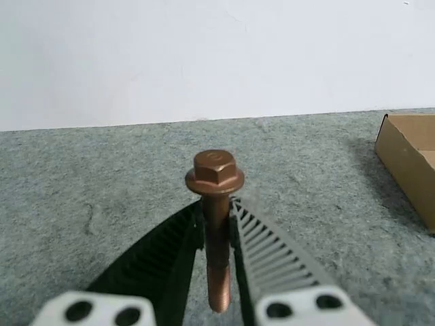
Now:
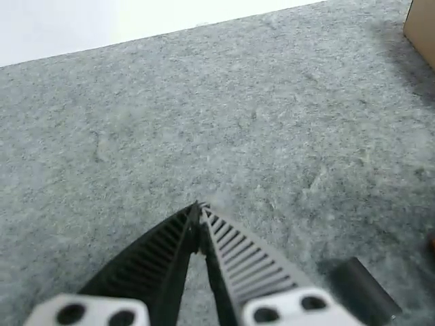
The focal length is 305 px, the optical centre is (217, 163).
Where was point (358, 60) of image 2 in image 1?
[335, 169]
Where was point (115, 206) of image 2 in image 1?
hidden
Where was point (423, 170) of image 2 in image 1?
[390, 279]
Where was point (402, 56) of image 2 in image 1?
[373, 170]
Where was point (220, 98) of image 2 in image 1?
hidden
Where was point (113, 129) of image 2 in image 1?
[108, 204]
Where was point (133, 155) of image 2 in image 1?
[123, 232]
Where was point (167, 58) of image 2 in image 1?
[168, 144]
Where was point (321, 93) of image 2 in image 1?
[302, 194]
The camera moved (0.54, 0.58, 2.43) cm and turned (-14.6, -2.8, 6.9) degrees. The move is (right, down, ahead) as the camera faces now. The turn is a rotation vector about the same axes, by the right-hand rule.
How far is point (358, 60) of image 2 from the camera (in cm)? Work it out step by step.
In image 1: (335, 169)
Lens distortion: small
Without the rotation = (335, 169) rotated by (14.6, 2.8, -6.9) degrees = (352, 73)
Parallax in y = 73 - 60 = 13 px
Pixels from centre = 73 - 163 = -90 px
Depth = (focal length * move down - pixels from centre * move ahead) / parallax = (305 * 0.58 - (-90) * 2.43) / 13 = (176.9 - (-218.7)) / 13 = 395.6 / 13 = 30.4 cm
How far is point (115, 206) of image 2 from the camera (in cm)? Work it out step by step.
In image 1: hidden, so can't triangulate
Estimated depth ≈ 23.4 cm
